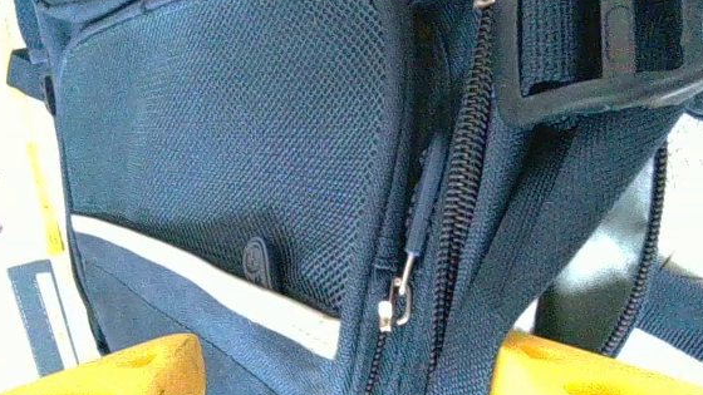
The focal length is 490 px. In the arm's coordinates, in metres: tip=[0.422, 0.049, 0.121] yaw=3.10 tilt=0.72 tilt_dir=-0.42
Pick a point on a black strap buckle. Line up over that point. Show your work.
Black strap buckle: pixel (610, 5)
Spot straight below the gripper: (393, 313)
Error right in the image: about 0.037 m
Error up in the image: about 0.062 m
Image right, in the arm's axes = (cos(yaw), sin(yaw)) = (cos(3.10), sin(3.10)) = (-0.999, 0.042)
Image up, in the arm's axes = (-sin(yaw), cos(yaw)) = (-0.042, -0.999)
Move = error right * image right + error up * image up = 0.037 * (-0.999, 0.042) + 0.062 * (-0.042, -0.999) = (-0.040, -0.060) m
Goal = tip + move = (0.422, 0.049) + (-0.040, -0.060) = (0.382, -0.011) m
Distance to move = sqrt((-0.040)^2 + (-0.060)^2) = 0.072 m
Already lined up (within 0.02 m)? 0.072 >= 0.02, so no
